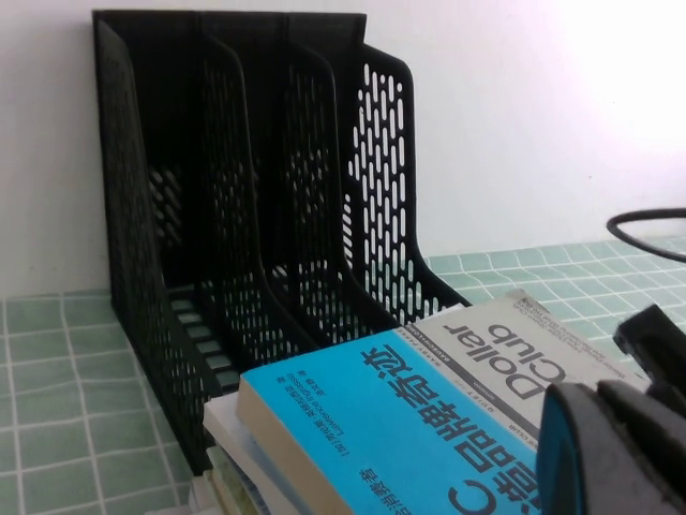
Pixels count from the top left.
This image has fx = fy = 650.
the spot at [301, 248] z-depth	63.1 centimetres
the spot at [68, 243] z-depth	60.7 centimetres
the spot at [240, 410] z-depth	34.9 centimetres
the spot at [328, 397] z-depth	33.8 centimetres
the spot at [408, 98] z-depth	57.9 centimetres
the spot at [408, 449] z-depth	31.6 centimetres
